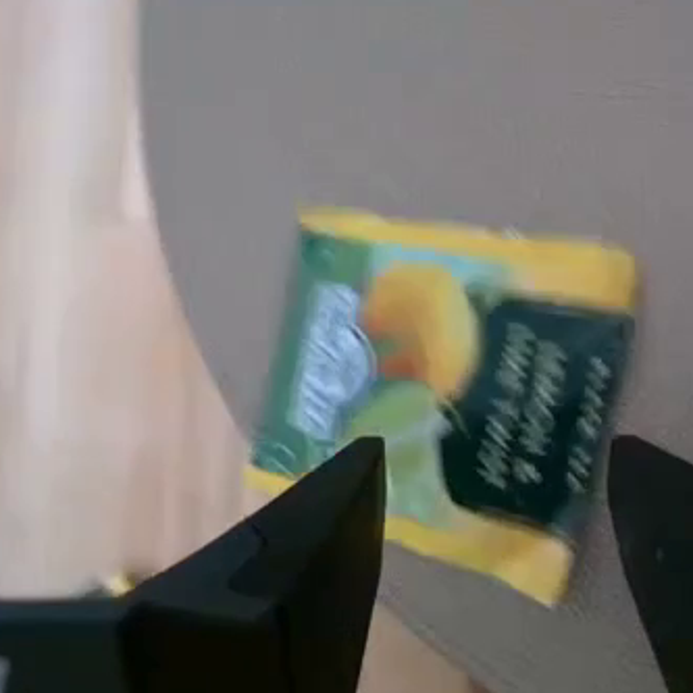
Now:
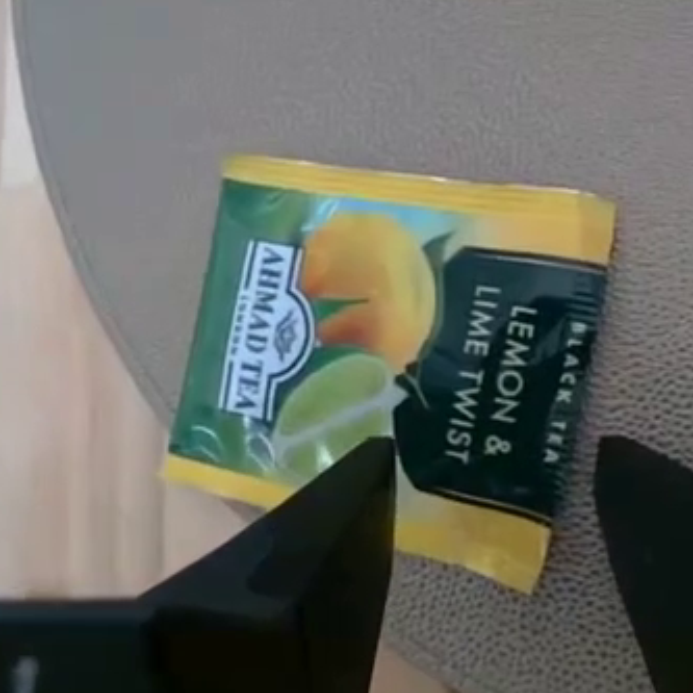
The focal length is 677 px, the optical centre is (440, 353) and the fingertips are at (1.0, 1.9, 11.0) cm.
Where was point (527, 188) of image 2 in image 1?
[560, 243]
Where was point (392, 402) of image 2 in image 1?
[437, 431]
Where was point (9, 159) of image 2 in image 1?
[130, 198]
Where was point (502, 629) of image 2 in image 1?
[527, 635]
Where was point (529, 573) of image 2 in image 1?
[553, 586]
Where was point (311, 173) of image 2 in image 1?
[375, 225]
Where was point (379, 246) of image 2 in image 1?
[432, 290]
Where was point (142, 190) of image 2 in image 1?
[237, 231]
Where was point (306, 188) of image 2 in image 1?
[371, 237]
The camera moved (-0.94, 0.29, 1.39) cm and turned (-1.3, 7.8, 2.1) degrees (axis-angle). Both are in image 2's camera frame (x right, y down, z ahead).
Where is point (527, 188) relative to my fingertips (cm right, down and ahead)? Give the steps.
In image 1: (560, 243)
Lens distortion: small
Without the rotation = (560, 243) rotated by (1.3, -7.8, -2.1) degrees = (463, 226)
Disparity in x = 463 − 527 = -64 px
Pixels from centre = 463 − 440 = 23 px
Depth = (focal length × move right − pixels from centre × move ahead) ÷ disparity = (677 × (-0.94) − 23 × 1.39) ÷ (-64) = (-636.38 − 31.97) ÷ (-64) = -668.35 ÷ (-64) = 10.4 cm
Right of the camera = (x − centre x) × depth ÷ focal length = (527 − 440) × 10.4 ÷ 677 = 1.3 cm
Down from the camera = (y − centre y) × depth ÷ focal length = (188 − 353) × 10.4 ÷ 677 = -2.5 cm
From the fingertips = (right, down, depth) − fingertips = (1.3, -2.5, 10.4) − (1.0, 1.9, 11.0) = (0.3, -4.4, -0.6) cm
Between the fingers? no
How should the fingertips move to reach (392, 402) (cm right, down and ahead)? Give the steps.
In image 1: (437, 431)
Lens distortion: small
Without the rotation = (437, 431) rotated by (1.3, -7.8, -2.1) degrees = (347, 418)
Disparity in x = 347 − 392 = -45 px
Pixels from centre = 347 − 440 = -93 px
Depth = (focal length × move right − pixels from centre × move ahead) ÷ disparity = (677 × (-0.94) − (-93) × 1.39) ÷ (-45) = (-636.38 − (-129.27)) ÷ (-45) = -507.11 ÷ (-45) = 11.3 cm
Right of the camera = (x − centre x) × depth ÷ focal length = (392 − 440) × 11.3 ÷ 677 = -0.8 cm
Down from the camera = (y − centre y) × depth ÷ focal length = (402 − 353) × 11.3 ÷ 677 = 0.8 cm
From the fingertips = (right, down, depth) − fingertips = (-0.8, 0.8, 11.3) − (1.0, 1.9, 11.0) = (-1.8, -1.1, 0.3) cm
Between the fingers? maybe
